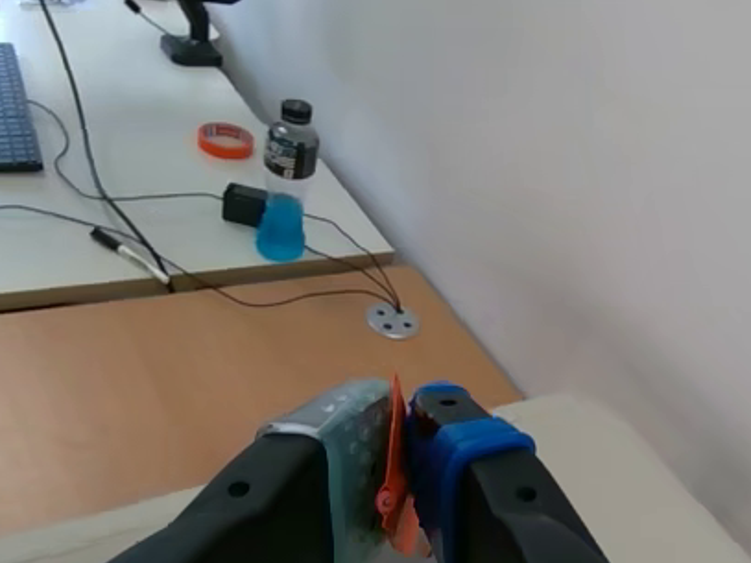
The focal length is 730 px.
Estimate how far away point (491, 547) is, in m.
0.09
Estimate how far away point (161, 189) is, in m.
1.07
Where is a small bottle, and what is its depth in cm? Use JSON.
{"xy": [292, 141], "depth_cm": 91.0}
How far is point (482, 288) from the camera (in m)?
1.00
